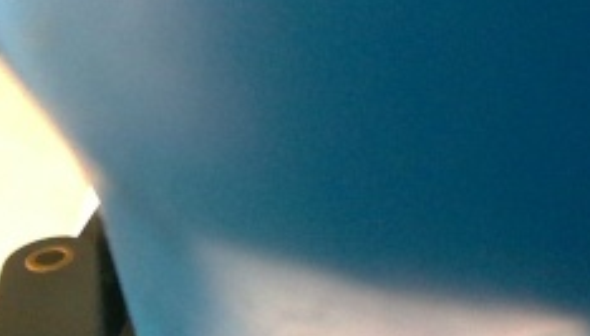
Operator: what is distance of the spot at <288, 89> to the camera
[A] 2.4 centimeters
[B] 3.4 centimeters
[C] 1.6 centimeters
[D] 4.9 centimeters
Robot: [D] 4.9 centimeters
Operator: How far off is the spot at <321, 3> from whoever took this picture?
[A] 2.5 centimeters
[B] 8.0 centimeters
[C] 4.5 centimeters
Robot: [C] 4.5 centimeters
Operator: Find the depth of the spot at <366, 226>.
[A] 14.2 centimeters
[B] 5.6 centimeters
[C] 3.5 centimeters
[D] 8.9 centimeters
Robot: [B] 5.6 centimeters
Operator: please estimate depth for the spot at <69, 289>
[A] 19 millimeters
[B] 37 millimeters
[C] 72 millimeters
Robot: [C] 72 millimeters
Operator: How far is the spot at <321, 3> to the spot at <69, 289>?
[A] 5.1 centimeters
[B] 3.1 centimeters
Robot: [A] 5.1 centimeters
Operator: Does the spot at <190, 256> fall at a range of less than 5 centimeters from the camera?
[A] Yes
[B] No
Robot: [B] No
